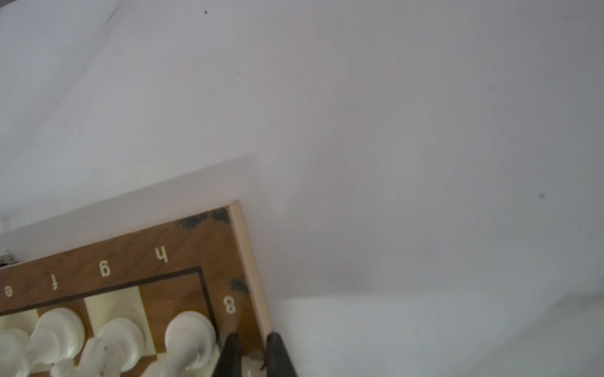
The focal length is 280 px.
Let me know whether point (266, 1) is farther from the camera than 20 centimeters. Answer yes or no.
no

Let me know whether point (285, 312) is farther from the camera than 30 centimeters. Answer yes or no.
no

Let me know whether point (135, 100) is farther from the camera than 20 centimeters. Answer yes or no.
no

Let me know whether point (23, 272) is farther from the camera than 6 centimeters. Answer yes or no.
yes

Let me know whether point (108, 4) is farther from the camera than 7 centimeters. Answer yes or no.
yes

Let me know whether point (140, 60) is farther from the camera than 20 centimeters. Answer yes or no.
no

